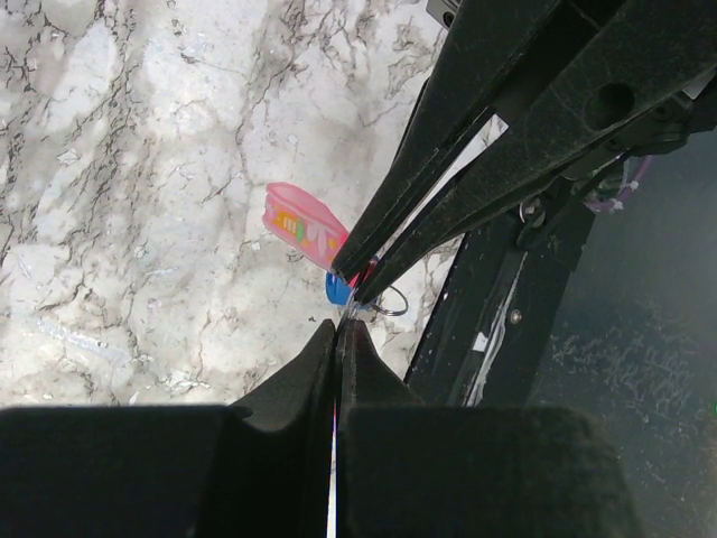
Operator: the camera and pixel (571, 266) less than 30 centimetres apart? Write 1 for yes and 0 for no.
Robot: 0
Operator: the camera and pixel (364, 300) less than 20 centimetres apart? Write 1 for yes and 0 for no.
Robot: 1
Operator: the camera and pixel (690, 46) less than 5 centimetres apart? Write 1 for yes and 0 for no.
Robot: 0
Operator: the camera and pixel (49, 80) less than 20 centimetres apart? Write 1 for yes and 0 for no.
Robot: 0
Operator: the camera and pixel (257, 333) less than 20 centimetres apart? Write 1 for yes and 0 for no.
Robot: 0
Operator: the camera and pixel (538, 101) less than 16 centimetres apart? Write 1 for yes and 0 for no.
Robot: 1
